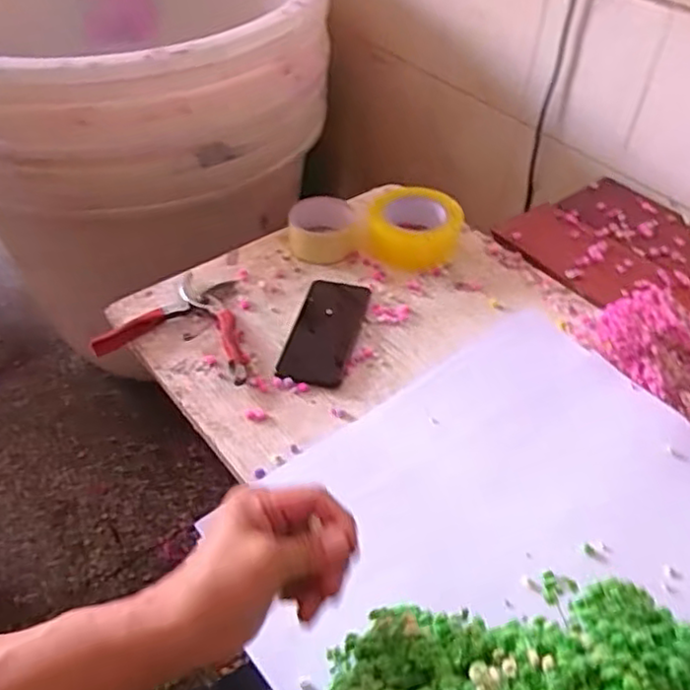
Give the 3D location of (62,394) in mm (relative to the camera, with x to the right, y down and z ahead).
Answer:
(-644, 113, 1546)

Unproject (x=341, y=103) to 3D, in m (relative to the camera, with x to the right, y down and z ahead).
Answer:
(-0.008, -0.537, 1.505)

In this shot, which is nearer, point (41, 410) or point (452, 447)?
point (452, 447)

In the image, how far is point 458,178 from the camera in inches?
54.13

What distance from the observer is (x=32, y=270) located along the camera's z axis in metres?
1.209

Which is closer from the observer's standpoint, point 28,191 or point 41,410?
point 28,191

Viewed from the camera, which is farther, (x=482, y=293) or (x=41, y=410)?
(x=41, y=410)

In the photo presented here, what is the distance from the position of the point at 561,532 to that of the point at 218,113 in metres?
0.751

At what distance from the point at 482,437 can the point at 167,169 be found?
64.0 cm

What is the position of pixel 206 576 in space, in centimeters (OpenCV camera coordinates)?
(-7.9, 13.2, 38.6)

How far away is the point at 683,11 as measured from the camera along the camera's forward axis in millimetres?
902

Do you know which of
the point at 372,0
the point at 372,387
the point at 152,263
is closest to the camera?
the point at 372,387

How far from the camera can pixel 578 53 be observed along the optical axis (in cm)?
103.4

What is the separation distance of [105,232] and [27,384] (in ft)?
2.137

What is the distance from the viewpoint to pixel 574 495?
2.067 ft

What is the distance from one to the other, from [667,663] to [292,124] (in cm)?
95.8

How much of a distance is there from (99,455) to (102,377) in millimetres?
231

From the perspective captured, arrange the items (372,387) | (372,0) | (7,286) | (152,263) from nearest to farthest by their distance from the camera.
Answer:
1. (372,387)
2. (152,263)
3. (372,0)
4. (7,286)

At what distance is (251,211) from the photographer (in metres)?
1.203

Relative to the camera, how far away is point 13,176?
1.013 meters

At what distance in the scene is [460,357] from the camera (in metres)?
0.754

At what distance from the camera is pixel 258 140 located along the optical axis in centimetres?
108.3

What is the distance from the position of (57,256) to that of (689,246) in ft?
3.203
